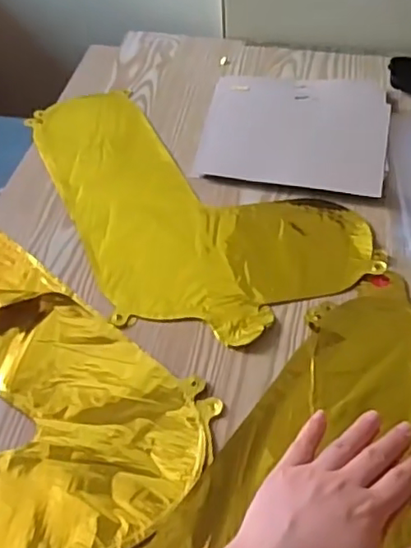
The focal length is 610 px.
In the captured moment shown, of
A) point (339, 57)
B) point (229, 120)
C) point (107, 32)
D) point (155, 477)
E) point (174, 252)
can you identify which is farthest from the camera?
point (107, 32)

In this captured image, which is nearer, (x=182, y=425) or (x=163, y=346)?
(x=182, y=425)

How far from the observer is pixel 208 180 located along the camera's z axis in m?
0.66

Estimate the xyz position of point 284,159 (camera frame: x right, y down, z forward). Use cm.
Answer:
(8.7, -12.5, 66.4)

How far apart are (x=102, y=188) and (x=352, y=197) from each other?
0.27 metres

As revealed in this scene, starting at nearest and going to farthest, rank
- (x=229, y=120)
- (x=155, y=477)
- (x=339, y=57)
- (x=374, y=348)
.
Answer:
(x=155, y=477), (x=374, y=348), (x=229, y=120), (x=339, y=57)

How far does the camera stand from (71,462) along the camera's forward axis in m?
0.46

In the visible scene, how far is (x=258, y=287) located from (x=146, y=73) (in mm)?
395

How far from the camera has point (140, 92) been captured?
0.77 meters

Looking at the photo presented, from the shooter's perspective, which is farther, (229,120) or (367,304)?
(229,120)

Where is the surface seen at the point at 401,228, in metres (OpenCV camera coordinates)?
(0.190, -0.045, 0.598)

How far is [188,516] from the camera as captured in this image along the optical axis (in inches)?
16.93

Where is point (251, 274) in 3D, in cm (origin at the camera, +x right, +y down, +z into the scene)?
(4.3, -0.1, 56.8)

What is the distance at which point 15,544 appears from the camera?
42.8 centimetres

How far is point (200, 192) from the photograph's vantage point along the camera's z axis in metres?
0.65

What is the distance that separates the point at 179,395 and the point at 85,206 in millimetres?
248

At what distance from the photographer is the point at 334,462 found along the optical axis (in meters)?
0.43

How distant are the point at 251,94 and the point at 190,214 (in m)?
0.20

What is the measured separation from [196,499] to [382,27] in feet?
2.09

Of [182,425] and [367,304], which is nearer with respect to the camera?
[182,425]

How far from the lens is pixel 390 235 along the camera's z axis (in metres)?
0.59

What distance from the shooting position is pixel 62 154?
693 mm

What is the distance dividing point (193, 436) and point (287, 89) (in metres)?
0.46
